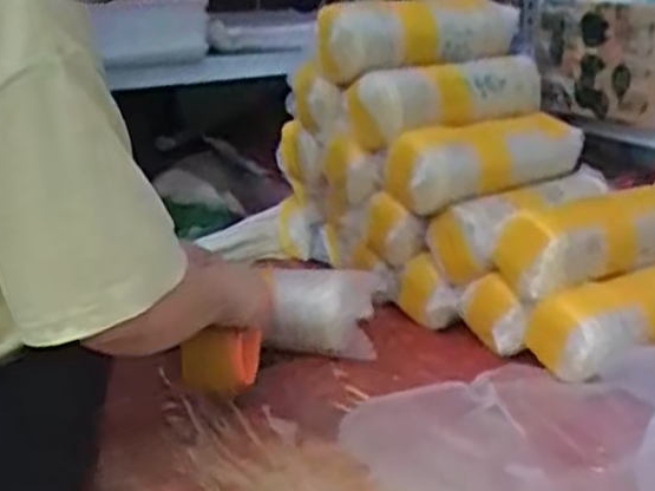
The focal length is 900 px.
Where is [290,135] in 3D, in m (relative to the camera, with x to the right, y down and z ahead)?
(-0.050, -0.152, 1.243)

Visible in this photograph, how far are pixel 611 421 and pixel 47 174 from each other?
542mm

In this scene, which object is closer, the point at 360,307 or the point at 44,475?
the point at 44,475

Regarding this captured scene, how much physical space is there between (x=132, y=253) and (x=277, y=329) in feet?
1.369

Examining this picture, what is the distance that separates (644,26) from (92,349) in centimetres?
81.8

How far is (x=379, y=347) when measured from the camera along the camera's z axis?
980mm

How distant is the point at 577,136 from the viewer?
3.677 feet

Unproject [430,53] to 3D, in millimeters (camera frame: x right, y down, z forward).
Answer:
(127, -237, 1121)

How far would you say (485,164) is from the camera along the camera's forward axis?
41.37 inches

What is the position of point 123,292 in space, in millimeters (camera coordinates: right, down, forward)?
(-131, 30, 575)

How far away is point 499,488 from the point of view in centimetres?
72.5

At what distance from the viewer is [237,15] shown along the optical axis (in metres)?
1.649

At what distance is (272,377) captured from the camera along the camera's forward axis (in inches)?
37.30

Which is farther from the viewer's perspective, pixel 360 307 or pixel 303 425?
pixel 360 307

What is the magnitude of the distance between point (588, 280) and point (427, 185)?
0.203 metres

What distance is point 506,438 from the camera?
31.44 inches

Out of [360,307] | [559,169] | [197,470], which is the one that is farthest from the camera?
[559,169]

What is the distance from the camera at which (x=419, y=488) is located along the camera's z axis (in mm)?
740

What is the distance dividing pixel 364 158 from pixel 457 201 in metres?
0.124

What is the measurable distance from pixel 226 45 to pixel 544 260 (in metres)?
0.580

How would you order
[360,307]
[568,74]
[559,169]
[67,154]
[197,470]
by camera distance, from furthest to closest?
[568,74]
[559,169]
[360,307]
[197,470]
[67,154]

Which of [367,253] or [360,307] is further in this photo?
[367,253]

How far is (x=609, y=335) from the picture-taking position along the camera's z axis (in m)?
0.896
